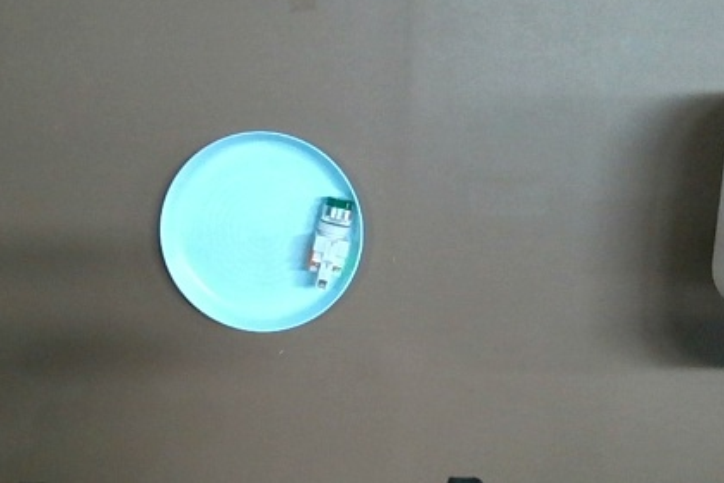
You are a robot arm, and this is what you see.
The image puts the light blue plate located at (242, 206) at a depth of 618 mm.
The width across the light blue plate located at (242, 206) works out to 186 mm.
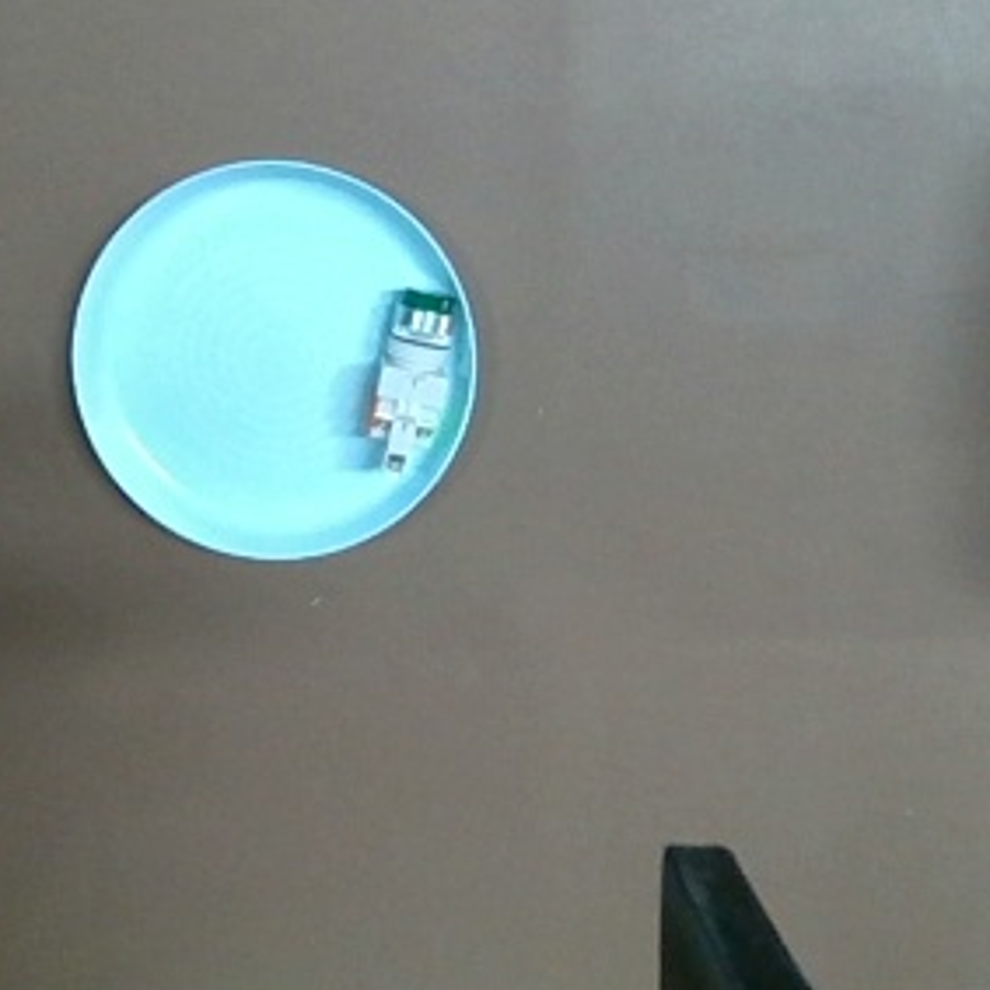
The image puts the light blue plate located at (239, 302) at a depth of 630 mm.
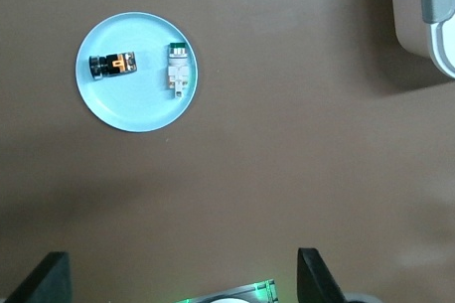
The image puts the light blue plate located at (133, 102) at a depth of 615 mm.
